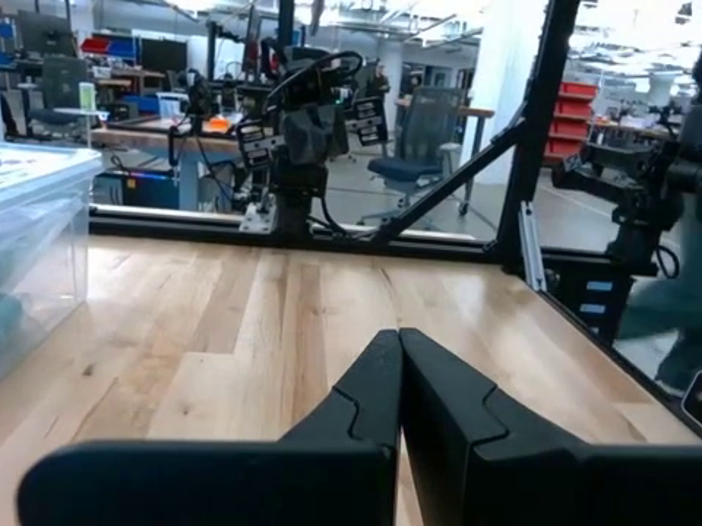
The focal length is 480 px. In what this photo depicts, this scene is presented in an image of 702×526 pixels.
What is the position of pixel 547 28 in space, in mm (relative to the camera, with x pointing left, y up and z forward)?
(-284, 339, 678)

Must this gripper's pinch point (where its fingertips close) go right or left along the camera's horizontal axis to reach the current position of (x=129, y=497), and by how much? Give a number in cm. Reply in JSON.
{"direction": "left", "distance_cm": 2.8}

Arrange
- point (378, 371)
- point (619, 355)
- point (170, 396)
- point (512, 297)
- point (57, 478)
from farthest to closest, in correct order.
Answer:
point (512, 297) → point (619, 355) → point (170, 396) → point (378, 371) → point (57, 478)

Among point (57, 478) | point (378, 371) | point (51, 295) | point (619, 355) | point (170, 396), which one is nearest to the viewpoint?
point (57, 478)

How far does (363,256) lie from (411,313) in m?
0.20

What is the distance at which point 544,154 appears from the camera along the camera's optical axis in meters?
0.74

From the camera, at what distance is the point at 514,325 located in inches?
22.61

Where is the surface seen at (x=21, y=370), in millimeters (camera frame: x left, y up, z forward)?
(274, -89, 392)

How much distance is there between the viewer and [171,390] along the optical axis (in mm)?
388

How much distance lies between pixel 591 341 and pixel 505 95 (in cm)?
437.3

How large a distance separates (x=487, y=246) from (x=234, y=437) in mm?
567

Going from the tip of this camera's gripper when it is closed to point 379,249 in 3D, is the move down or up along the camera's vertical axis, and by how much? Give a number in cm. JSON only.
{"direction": "up", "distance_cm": 4.2}

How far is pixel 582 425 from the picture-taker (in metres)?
0.41

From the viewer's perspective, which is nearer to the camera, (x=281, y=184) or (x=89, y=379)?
(x=89, y=379)

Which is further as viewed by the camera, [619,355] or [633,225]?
[633,225]

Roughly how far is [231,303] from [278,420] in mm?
207

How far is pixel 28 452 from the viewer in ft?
1.03

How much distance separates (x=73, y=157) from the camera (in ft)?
1.53

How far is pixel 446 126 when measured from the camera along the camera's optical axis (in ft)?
10.88

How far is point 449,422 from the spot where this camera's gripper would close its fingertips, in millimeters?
40

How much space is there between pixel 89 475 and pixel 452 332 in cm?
52.7

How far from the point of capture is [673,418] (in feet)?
1.40

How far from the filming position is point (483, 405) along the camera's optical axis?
0.222ft

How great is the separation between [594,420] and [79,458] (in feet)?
1.53

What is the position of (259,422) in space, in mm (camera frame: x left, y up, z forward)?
(70, -123, 364)

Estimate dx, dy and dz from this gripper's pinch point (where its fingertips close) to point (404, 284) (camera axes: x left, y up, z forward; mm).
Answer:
(-63, -10, 549)
